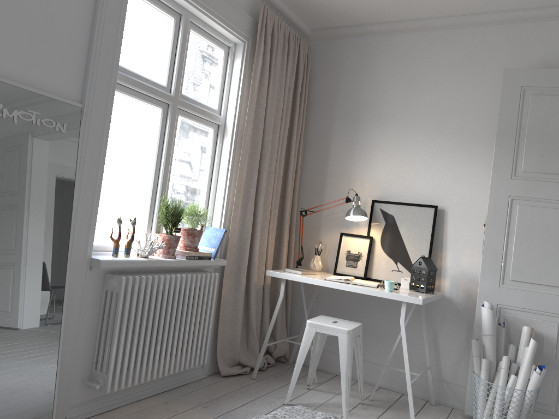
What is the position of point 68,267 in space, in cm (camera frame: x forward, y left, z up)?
(225, 98, -28)

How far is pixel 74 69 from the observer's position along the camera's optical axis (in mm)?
2263

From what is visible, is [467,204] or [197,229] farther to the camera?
[467,204]

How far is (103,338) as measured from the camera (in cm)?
250

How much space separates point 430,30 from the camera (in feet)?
12.1

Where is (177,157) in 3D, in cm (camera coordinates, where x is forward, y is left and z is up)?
(310, 66, 32)

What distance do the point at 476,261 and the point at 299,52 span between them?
2.12 metres

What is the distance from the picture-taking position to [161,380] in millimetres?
2993

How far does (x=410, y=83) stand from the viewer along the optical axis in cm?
374

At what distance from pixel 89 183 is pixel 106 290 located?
1.89 feet

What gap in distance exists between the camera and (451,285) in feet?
11.3

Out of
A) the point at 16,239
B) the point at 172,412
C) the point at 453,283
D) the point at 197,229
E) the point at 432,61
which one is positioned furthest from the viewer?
the point at 432,61

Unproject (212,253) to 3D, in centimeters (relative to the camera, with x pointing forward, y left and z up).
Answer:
(317, 44, -30)

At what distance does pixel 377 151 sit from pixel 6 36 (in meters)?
2.65

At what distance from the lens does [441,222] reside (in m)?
3.53

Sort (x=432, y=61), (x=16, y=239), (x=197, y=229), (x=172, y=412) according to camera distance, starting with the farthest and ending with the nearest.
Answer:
1. (x=432, y=61)
2. (x=197, y=229)
3. (x=172, y=412)
4. (x=16, y=239)

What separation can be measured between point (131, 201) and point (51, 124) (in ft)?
2.46

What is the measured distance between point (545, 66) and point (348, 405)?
2.59m

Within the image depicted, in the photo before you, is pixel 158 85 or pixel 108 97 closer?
pixel 108 97

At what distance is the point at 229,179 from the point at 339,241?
1.02 meters

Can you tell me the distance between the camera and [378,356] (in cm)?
366

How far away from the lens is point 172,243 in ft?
9.43

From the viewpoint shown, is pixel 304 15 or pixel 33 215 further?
pixel 304 15
